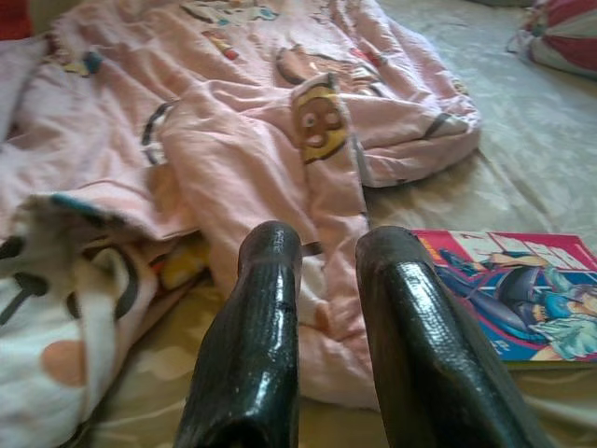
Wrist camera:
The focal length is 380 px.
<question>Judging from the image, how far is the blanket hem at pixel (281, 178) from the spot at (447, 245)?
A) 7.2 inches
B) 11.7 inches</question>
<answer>A</answer>
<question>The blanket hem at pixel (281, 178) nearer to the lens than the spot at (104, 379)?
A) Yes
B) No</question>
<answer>B</answer>
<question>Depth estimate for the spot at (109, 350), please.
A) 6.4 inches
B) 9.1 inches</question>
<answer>B</answer>
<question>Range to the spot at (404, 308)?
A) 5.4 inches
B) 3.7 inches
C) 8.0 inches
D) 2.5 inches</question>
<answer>D</answer>
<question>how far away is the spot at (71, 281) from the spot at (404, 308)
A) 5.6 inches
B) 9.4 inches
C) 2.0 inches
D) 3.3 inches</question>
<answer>B</answer>
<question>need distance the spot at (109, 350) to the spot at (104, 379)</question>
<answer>0.7 inches</answer>
